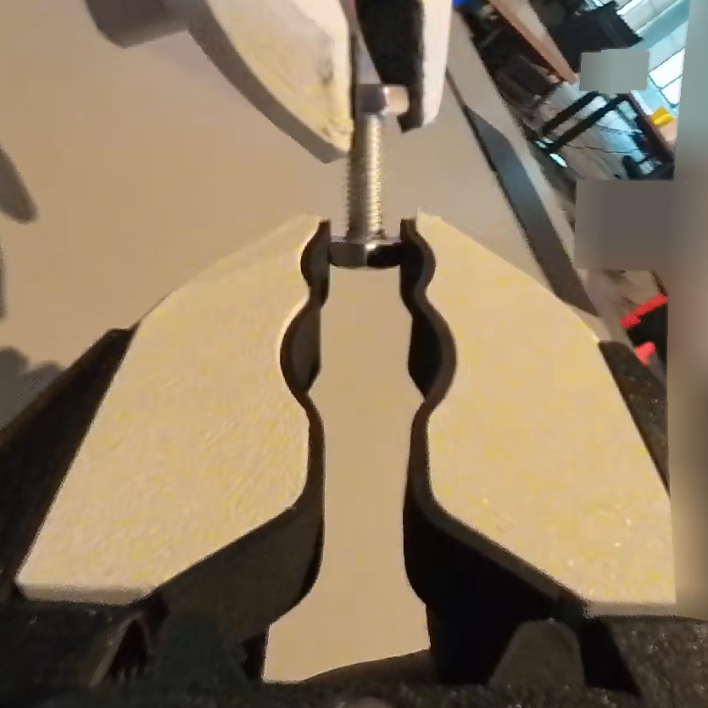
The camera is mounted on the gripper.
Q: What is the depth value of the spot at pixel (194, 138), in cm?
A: It's about 31.2 cm away.
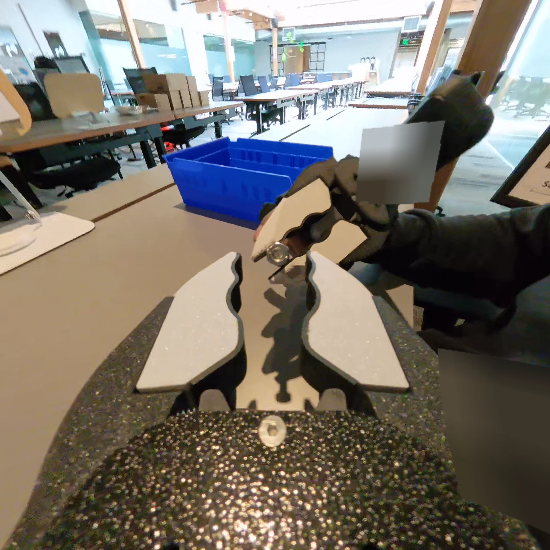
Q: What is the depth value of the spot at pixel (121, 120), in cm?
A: It's about 174.9 cm away.
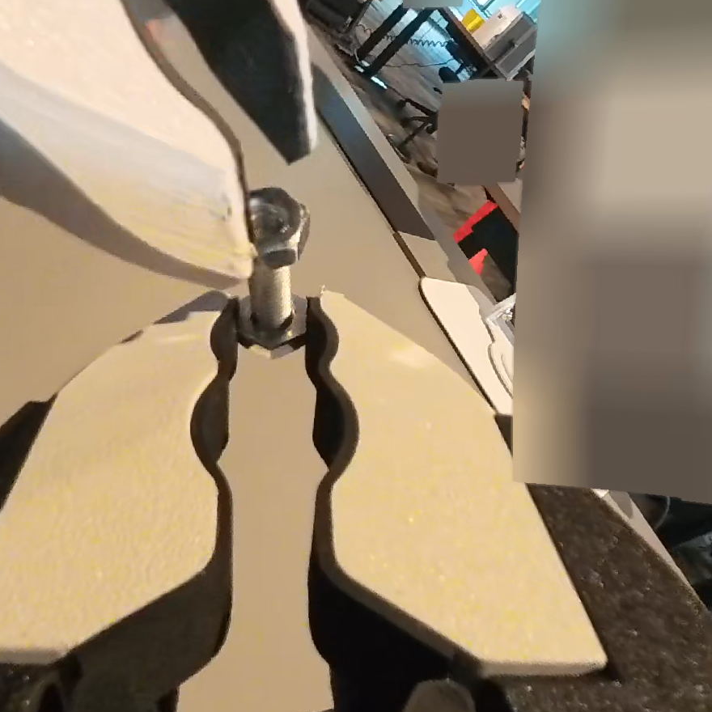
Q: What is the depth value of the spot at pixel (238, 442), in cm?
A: It's about 27.3 cm away.
